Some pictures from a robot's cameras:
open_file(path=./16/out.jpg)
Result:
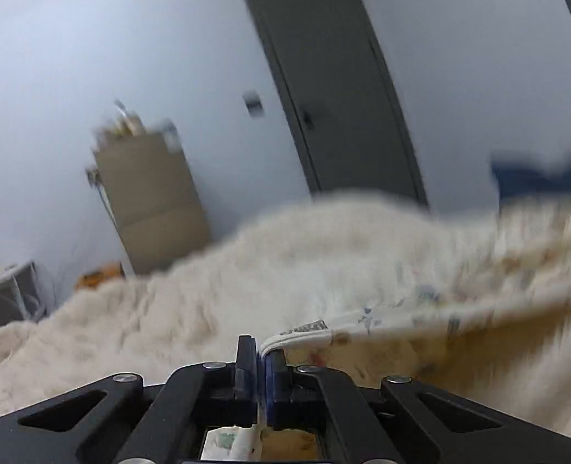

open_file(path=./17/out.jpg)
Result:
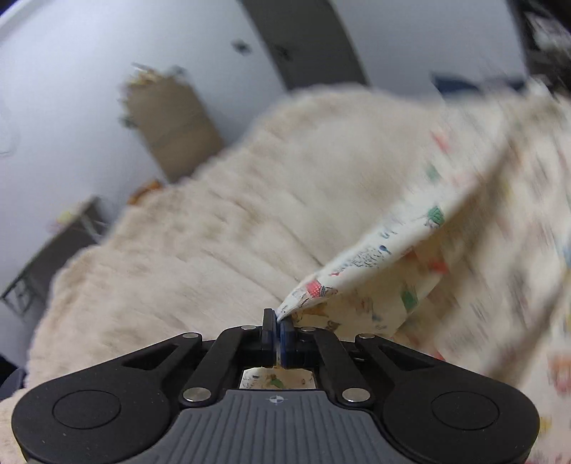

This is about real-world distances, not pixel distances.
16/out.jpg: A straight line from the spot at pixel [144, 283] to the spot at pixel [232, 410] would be 3.8 feet long.
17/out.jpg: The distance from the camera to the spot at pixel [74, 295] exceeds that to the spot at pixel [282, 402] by 1.6 feet.
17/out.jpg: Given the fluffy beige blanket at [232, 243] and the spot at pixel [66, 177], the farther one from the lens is the spot at pixel [66, 177].
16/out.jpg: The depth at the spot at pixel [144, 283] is 3.9 feet.
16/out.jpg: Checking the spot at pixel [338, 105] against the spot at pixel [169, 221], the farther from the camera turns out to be the spot at pixel [338, 105].
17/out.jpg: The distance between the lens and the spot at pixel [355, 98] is 1.8 feet.
